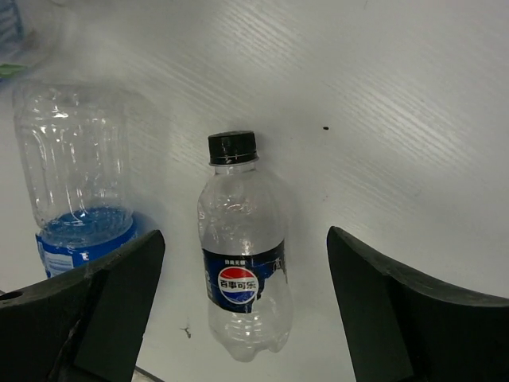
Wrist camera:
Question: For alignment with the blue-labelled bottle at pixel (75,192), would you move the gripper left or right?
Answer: left

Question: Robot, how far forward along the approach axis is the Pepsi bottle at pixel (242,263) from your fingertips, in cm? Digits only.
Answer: 1.1

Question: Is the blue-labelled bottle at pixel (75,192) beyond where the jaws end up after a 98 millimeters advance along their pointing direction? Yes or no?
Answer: No.

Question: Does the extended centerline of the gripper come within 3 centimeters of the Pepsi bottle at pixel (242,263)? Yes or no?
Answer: No.

